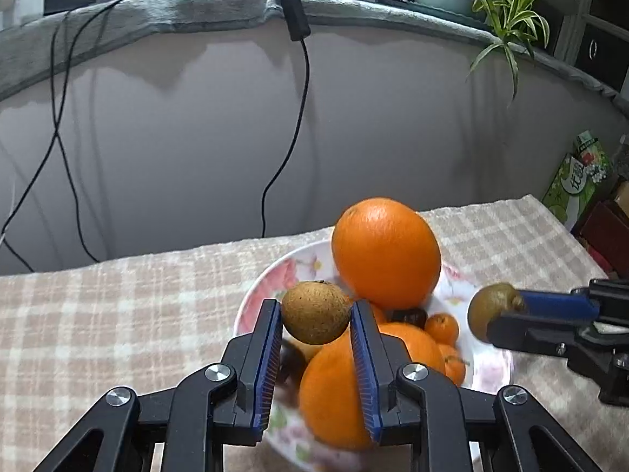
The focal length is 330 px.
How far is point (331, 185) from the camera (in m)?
0.479
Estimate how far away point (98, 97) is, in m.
0.284
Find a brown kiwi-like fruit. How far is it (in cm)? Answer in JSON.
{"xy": [316, 312], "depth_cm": 10.8}
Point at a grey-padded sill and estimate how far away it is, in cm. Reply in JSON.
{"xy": [106, 32], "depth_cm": 24.0}
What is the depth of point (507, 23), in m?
0.277
